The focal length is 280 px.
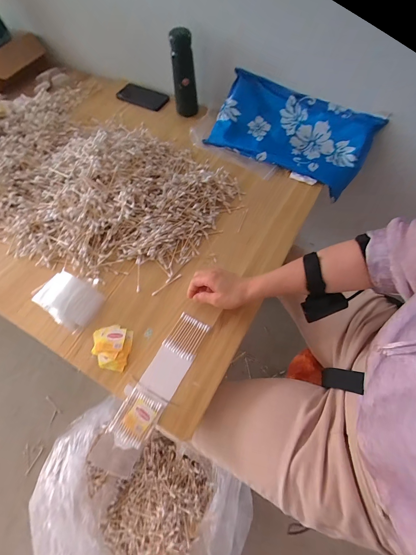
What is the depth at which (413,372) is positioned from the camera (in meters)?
0.260

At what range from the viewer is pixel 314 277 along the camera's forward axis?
0.413 m

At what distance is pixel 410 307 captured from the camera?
304 millimetres

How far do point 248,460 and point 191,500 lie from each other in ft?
1.135

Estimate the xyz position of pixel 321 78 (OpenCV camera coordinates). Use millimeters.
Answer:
(171, -302, 421)

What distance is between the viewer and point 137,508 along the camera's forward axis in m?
0.660

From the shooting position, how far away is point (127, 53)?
28.42 inches

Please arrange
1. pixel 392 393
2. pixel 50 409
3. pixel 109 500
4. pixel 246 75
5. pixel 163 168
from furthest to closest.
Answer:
pixel 50 409 → pixel 109 500 → pixel 163 168 → pixel 246 75 → pixel 392 393

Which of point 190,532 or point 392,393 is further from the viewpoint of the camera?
point 190,532

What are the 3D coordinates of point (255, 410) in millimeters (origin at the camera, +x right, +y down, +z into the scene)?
(80, 223, 474)

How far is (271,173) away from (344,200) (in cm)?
17.1

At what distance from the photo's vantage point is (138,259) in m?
0.542

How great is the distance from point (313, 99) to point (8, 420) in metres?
1.110

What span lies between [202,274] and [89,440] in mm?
556

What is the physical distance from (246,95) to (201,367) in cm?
51.0

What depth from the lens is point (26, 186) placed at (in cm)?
60.2

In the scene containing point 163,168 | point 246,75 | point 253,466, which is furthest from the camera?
point 163,168

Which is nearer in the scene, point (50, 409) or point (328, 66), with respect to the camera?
point (328, 66)

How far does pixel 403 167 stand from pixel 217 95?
43.4cm

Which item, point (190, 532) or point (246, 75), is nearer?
point (246, 75)

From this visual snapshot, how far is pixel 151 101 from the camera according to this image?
2.260 feet

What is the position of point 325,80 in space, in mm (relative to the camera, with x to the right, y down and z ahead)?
(182, -305, 431)

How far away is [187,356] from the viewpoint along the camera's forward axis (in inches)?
18.71
